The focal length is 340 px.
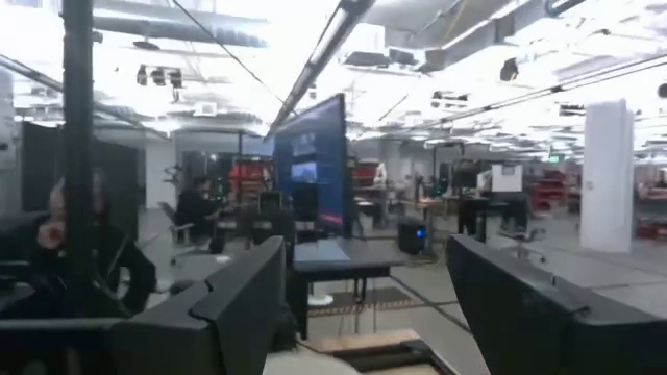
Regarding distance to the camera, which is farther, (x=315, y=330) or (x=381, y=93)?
(x=381, y=93)

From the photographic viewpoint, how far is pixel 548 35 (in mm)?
3454

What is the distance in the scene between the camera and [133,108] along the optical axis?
434.2 centimetres

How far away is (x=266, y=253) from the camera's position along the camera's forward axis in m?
0.091

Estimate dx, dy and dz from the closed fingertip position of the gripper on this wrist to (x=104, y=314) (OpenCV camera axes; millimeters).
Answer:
(-470, 232, 560)

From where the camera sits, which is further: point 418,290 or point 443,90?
point 443,90

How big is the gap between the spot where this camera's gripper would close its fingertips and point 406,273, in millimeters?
4652

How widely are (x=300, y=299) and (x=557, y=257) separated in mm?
4371

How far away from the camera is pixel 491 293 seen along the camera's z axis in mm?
82

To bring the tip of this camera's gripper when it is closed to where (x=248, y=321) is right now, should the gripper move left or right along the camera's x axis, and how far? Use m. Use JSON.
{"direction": "left", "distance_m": 0.029}

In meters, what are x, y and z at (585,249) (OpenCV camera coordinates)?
(3.376, 0.812, 4.496)

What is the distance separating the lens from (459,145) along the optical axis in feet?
16.505

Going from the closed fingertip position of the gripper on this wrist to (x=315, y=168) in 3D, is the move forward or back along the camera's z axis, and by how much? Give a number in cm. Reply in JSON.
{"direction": "forward", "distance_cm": 129.6}

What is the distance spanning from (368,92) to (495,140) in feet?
6.812

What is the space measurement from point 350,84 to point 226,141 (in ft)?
6.050

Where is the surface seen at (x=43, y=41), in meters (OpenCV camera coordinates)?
(-2.857, -1.455, 3.289)

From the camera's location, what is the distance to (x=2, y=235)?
119.1 centimetres

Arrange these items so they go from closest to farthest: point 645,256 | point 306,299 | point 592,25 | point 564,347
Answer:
point 564,347 → point 306,299 → point 592,25 → point 645,256

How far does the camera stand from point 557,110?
4.802 m

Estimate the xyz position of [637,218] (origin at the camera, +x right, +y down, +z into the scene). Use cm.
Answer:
(411.7, 39.6, 453.8)

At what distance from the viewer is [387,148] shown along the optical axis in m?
4.906

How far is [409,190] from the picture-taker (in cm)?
491.4

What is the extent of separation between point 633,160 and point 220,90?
5.352 m

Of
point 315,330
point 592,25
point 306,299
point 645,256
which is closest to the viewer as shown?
point 306,299

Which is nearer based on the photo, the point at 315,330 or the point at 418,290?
the point at 315,330

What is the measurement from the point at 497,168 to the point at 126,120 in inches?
198.15

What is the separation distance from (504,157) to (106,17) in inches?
208.80
